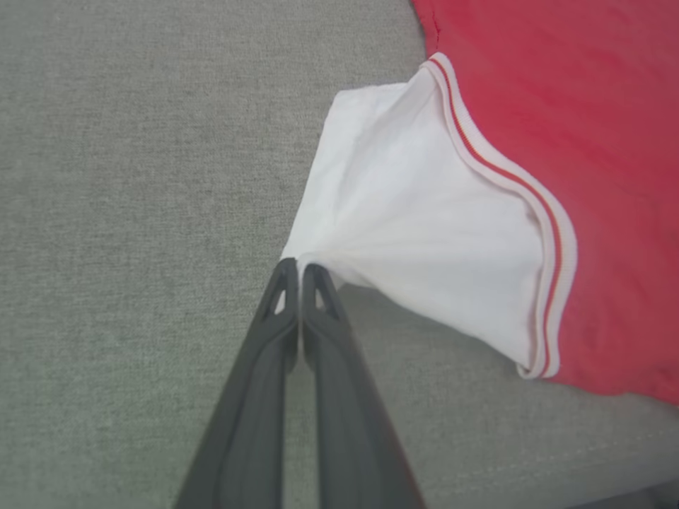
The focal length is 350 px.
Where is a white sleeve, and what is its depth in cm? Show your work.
Position in the image: (414, 218)
Edge pixels: (318, 144), (543, 249)
Apparent size = √((543 - 318)² + (249 - 144)²) = 248 px
Actual size ≈ 10.7 cm
Distance from the camera = focal length · actual size / apparent size = 350 · 10.7 / 248 = 15.1 cm
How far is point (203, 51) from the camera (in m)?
0.190
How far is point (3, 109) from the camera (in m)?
0.164
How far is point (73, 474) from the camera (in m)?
0.110
